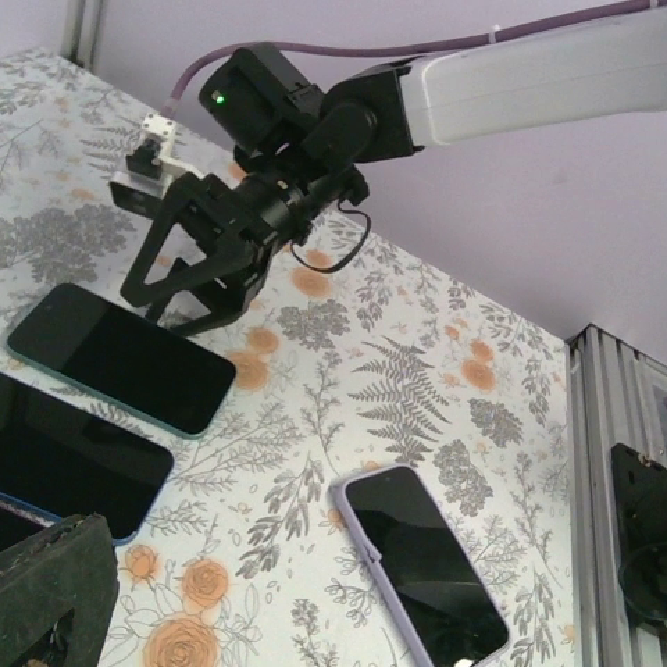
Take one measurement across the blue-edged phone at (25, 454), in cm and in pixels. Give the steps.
Physical size ≈ 7.0 cm
Edges: (6, 499), (52, 397)
Apparent size = √((52 - 6)² + (499 - 397)²) = 112 px
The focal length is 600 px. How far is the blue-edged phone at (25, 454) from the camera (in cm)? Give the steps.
Distance = focal length · physical size / apparent size = 600 · 7.0 / 112 = 37.5 cm
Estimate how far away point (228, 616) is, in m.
0.352
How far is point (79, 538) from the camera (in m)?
0.086
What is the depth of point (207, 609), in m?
0.350
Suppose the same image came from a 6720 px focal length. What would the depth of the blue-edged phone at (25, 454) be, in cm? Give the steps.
Distance = focal length · physical size / apparent size = 6720 · 7.0 / 112 = 420.0 cm
